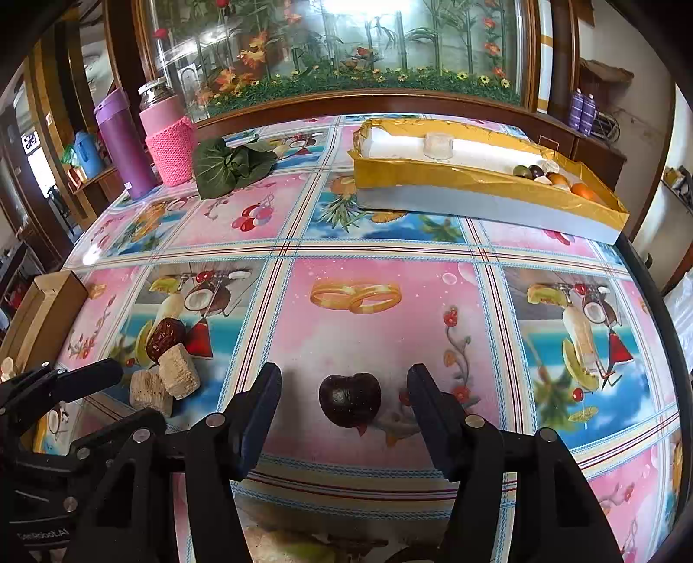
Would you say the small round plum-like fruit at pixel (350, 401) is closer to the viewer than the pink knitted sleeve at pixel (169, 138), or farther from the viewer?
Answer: Closer
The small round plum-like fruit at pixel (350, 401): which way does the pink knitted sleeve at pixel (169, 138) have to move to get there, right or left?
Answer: Right
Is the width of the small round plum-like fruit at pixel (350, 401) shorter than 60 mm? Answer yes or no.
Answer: Yes
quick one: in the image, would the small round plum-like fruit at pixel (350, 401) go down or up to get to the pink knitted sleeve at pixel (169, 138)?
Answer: Up
